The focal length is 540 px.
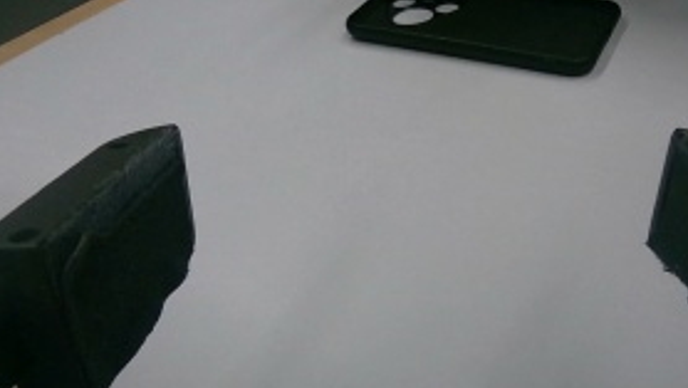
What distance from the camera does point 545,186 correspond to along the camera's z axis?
23.8 cm

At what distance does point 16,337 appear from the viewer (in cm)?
6.8

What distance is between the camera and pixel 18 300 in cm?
6.7

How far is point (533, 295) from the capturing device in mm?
199

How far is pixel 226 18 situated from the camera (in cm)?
43.2

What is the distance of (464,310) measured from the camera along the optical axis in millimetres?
200

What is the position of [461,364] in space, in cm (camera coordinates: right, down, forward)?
(4.1, 5.9, 18.5)

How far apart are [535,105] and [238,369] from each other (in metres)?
0.198

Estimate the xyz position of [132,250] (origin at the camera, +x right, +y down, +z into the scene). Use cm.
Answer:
(-3.1, 0.8, 8.1)

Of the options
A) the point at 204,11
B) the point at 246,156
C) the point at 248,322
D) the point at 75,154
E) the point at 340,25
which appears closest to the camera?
the point at 248,322

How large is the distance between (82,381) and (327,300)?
148mm

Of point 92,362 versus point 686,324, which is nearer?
point 92,362

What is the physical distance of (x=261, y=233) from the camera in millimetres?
250

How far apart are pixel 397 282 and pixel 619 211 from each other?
100 millimetres

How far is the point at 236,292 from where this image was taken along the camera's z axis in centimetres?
22.7

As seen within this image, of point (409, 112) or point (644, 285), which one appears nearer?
point (644, 285)

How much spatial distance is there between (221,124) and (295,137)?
0.052 m

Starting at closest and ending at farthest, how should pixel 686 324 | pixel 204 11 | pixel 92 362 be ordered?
pixel 92 362 → pixel 686 324 → pixel 204 11

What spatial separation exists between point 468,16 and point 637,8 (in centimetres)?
11.1

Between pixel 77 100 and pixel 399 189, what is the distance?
246mm

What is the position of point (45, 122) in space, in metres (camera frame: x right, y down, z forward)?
(-0.192, -0.047, 0.360)

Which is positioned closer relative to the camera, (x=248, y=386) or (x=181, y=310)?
(x=248, y=386)

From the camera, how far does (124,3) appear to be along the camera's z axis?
19.44 inches
